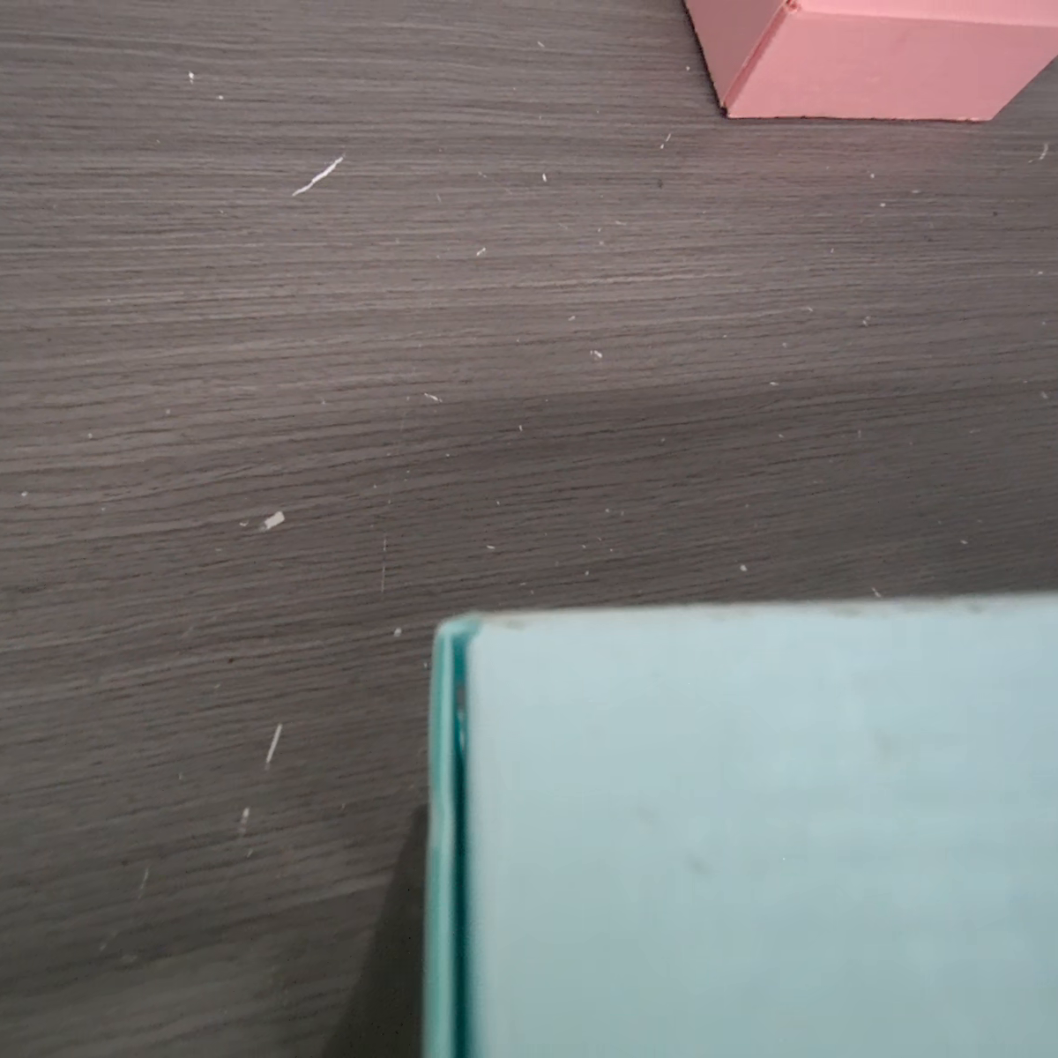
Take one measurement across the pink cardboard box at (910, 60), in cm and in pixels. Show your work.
Real span ≈ 15.3 cm
Endpoints: (705, 60), (1050, 60)
Span in pixels = 1050 - 705 = 345 px
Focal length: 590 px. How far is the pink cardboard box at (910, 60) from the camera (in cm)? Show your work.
Distance from the camera = focal length * real span / span in pixels = 590 * 15.3 / 345 = 26.2 cm
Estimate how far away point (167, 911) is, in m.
0.141
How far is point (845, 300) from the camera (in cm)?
23.5
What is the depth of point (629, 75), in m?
0.248
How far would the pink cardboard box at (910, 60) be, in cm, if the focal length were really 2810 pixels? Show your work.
Distance from the camera = focal length * real span / span in pixels = 2810 * 15.3 / 345 = 124.6 cm
